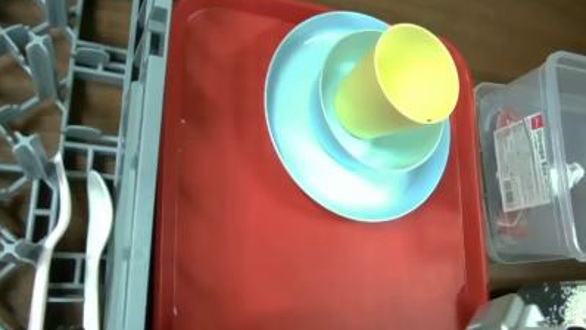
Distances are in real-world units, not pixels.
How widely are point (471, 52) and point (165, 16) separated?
1.126 ft

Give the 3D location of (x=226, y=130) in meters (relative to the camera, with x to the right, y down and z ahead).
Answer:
(-0.051, -0.026, 0.376)

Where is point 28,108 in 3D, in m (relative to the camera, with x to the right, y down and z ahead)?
(-0.167, -0.036, 0.316)

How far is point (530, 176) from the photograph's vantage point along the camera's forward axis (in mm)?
402

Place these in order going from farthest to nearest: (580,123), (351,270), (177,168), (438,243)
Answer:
1. (580,123)
2. (438,243)
3. (351,270)
4. (177,168)

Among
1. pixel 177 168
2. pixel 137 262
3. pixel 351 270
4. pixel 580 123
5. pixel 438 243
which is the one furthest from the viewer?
pixel 580 123

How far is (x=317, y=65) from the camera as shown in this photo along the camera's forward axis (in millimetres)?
412

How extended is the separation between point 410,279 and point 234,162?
18.5cm

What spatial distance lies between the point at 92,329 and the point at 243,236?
0.12m

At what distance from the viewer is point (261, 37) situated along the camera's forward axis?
0.40 m

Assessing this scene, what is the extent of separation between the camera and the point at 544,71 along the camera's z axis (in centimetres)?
39.1

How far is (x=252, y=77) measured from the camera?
394 mm

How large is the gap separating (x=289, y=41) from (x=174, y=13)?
9.1 cm

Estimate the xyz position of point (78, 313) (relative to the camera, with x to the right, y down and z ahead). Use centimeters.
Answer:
(-13.5, 9.4, 30.8)

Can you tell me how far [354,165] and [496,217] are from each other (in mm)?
158

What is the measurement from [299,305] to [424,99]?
184 millimetres

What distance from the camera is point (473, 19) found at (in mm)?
509

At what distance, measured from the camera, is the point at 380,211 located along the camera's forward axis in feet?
1.32

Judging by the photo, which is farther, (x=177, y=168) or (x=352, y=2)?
(x=352, y=2)

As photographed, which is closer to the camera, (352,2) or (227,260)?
(227,260)

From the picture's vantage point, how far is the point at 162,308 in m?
0.33

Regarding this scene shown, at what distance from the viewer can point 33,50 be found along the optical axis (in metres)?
0.25
